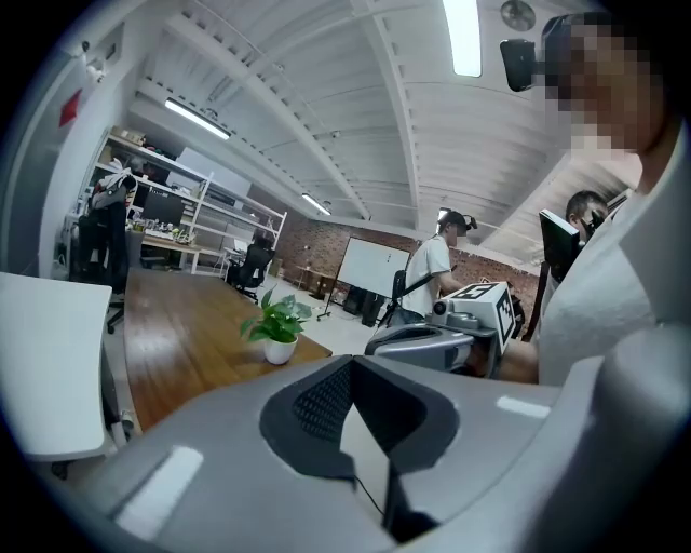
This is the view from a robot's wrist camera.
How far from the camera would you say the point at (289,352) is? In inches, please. 17.8 in
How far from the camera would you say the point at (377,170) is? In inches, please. 99.2 in
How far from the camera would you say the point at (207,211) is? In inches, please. 119.9 in
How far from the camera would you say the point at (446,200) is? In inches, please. 102.8 in
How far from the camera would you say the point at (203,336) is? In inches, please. 15.9 in
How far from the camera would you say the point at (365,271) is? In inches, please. 118.6 in
